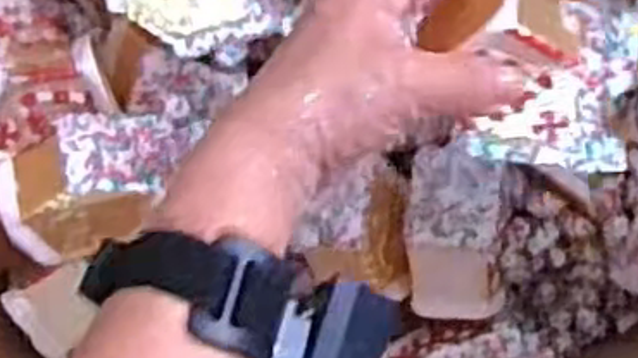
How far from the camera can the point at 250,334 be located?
1.176 ft

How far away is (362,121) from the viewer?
385mm

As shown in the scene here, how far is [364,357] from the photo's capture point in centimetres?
39.6

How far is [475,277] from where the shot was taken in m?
0.553

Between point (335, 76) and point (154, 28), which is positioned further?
point (154, 28)

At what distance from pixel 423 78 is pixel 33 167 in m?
0.256

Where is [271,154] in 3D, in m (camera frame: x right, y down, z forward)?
(-0.016, -0.009, 0.379)

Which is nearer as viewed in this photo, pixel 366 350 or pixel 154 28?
pixel 366 350

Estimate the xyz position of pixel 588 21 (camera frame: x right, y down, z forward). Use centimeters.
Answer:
(10.8, -6.3, 43.0)

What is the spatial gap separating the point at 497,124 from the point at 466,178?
124 mm

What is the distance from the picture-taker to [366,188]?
0.556 m

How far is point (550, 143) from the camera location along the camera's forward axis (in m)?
0.440

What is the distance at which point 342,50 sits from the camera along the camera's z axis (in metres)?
0.400

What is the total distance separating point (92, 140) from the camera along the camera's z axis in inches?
21.54

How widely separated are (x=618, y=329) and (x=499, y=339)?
9.3 cm

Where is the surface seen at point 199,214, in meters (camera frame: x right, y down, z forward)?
(-0.038, 0.011, 0.366)

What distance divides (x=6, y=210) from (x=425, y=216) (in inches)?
7.89

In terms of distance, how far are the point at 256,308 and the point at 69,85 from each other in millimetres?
254

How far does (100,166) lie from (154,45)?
7.8 cm

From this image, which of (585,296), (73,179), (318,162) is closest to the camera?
(318,162)

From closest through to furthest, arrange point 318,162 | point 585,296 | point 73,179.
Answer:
point 318,162 → point 73,179 → point 585,296

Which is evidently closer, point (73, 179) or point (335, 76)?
point (335, 76)

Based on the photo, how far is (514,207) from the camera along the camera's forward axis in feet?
1.909
